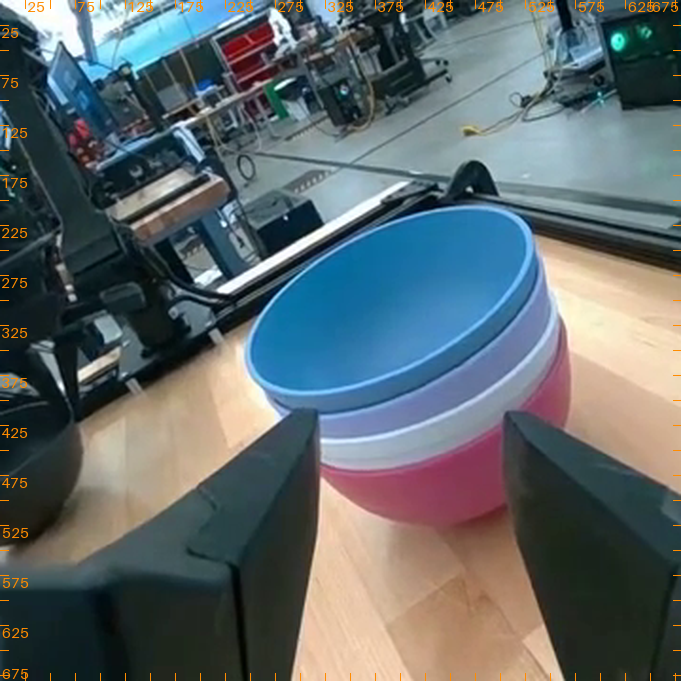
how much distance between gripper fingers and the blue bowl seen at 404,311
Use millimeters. ~263 millimeters
